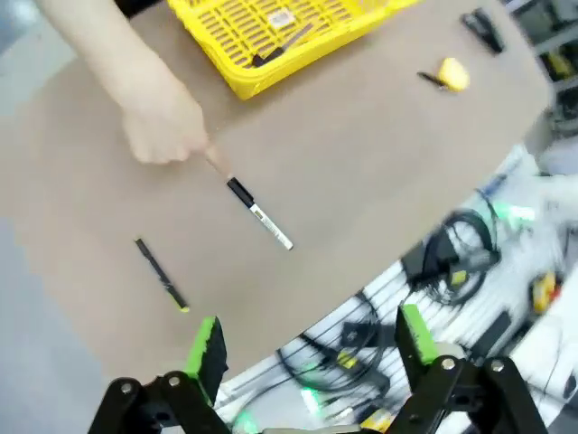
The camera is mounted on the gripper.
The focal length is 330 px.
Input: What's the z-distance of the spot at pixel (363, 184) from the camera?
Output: Roughly 51.6 centimetres
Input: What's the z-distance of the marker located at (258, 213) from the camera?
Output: Roughly 48.3 centimetres
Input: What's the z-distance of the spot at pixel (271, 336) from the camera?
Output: Roughly 49.8 centimetres
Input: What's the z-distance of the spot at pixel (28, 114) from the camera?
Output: Roughly 41.1 centimetres
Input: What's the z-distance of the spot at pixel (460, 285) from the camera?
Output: Roughly 71.6 centimetres
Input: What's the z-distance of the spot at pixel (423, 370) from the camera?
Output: Roughly 9.4 centimetres
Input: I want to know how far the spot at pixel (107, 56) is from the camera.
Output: Roughly 25.9 centimetres
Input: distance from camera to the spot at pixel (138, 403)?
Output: Roughly 8.6 centimetres
